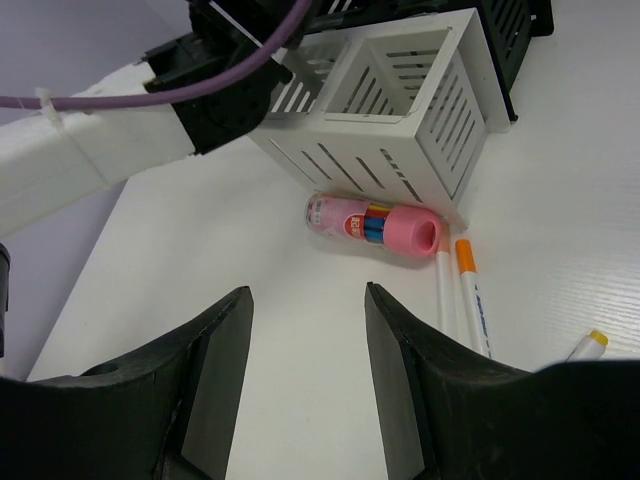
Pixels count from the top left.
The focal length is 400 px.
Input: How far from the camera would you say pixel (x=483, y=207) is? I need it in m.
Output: ~0.338 metres
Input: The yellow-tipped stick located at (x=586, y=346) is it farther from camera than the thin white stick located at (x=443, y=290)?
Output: no
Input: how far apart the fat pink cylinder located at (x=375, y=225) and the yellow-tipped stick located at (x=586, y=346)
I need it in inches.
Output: ~6.9 inches
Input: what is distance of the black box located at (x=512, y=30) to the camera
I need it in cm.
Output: ~32.6 centimetres
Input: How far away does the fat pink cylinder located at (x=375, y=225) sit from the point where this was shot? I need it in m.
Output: ~0.347 metres
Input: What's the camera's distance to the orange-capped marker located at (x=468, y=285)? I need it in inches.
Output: ~12.2 inches
